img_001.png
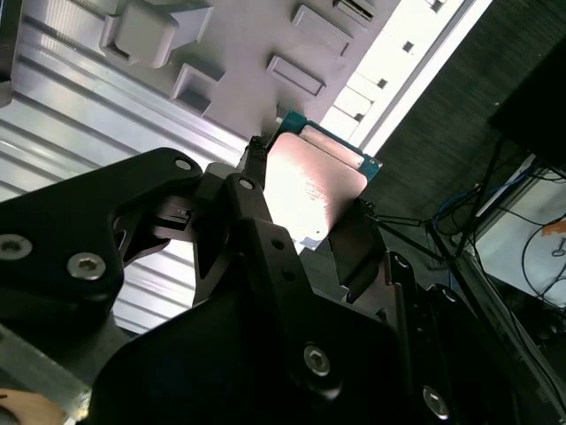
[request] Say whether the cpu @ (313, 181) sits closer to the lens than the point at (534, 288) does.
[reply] Yes.
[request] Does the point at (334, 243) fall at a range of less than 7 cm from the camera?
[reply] No.
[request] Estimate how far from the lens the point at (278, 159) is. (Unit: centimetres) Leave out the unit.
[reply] 13.8
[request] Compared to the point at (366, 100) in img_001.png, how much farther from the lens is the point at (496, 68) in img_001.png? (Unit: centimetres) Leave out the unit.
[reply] 74.3
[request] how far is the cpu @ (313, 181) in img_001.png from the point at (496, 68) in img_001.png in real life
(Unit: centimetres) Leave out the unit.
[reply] 125.3
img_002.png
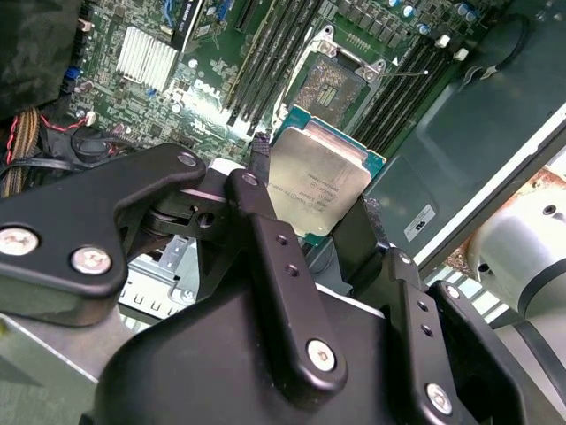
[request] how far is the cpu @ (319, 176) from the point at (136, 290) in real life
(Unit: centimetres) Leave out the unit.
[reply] 28.4
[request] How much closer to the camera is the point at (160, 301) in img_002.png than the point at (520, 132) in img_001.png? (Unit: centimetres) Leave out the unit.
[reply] 70.3
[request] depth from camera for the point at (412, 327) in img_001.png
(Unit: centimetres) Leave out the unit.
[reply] 8.4
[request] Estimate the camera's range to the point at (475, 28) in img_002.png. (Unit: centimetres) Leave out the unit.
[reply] 29.4
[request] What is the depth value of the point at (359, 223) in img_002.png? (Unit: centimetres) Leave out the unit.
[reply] 14.7
